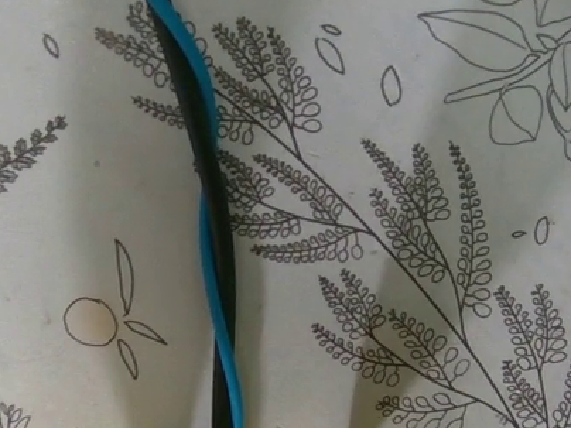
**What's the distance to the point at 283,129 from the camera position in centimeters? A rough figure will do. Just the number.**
8

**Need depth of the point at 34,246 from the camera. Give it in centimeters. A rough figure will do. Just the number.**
8

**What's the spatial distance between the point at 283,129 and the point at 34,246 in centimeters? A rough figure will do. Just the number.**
4

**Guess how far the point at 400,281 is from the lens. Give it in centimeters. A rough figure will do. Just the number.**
9

